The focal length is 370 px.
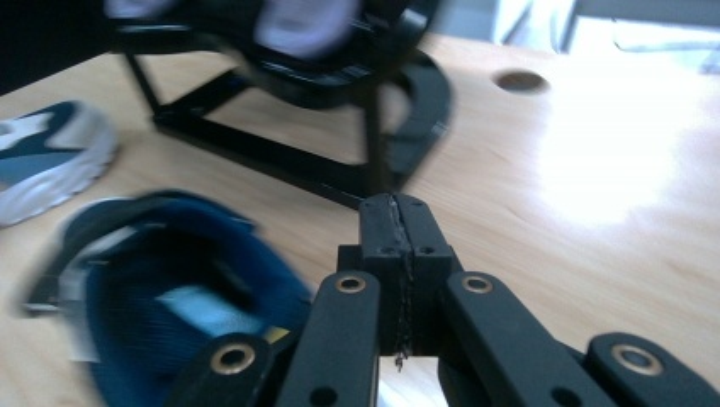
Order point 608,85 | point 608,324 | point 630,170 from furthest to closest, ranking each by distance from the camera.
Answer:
point 608,85 → point 630,170 → point 608,324

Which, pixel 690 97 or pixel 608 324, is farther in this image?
pixel 690 97

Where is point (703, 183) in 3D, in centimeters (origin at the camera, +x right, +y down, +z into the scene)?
(23.9, -1.4, 25.3)

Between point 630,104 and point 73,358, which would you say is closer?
point 73,358

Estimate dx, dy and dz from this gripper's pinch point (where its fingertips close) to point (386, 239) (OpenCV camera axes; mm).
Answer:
(-3, 0, -29)

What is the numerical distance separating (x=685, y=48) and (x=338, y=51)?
2.17 meters

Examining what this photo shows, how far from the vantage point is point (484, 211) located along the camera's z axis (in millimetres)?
252

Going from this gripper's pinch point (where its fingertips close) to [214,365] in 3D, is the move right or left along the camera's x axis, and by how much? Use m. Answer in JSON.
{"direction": "left", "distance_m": 0.030}

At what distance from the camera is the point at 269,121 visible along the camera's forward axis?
358 millimetres

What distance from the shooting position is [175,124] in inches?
13.61

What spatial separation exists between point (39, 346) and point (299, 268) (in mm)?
152

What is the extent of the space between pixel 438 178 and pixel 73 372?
0.835 ft

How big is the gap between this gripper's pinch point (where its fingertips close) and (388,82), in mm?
110

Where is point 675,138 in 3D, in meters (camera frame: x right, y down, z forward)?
(0.251, -0.052, 0.290)

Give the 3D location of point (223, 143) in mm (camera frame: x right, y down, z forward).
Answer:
(-117, -53, 319)

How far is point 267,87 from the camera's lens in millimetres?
211

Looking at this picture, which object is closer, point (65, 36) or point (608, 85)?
point (608, 85)

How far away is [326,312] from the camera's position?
63 millimetres

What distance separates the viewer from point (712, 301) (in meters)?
0.19

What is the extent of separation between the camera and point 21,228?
28.0 cm

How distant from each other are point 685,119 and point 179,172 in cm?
42.7

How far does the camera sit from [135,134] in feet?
1.19

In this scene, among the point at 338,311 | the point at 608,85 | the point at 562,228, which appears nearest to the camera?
the point at 338,311

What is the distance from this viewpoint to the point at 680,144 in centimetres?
28.4

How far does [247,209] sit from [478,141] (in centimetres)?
19.4

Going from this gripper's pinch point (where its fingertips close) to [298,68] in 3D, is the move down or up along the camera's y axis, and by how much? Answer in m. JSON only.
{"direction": "up", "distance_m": 0.081}

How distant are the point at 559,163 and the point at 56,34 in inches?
37.66
